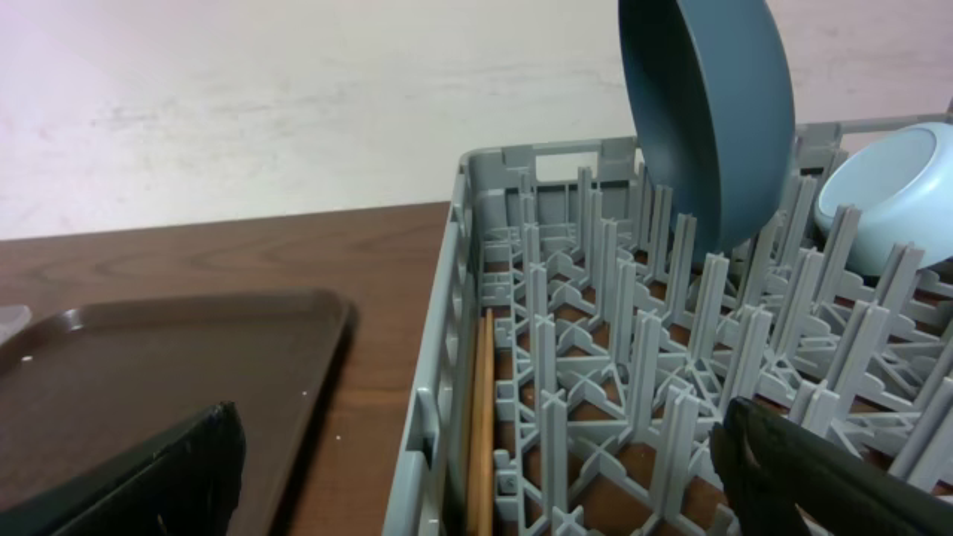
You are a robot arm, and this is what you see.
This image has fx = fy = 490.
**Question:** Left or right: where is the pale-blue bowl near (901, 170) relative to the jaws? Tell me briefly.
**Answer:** Right, as far as I can tell.

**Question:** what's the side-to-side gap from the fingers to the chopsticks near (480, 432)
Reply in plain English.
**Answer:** 0.004 m to the right to line up with the chopsticks near (480, 432).

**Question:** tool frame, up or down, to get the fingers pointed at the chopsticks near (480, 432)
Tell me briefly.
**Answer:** Go down.

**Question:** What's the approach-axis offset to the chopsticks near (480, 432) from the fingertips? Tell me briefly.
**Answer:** 0.137 m along the approach axis.

